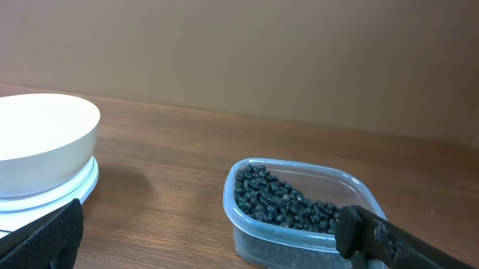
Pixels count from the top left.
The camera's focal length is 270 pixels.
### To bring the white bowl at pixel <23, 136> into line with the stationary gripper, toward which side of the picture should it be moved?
right

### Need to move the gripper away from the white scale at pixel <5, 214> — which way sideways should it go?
right

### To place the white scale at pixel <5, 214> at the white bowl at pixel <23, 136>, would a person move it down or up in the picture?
up

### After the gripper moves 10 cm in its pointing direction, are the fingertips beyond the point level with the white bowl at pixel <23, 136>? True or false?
False

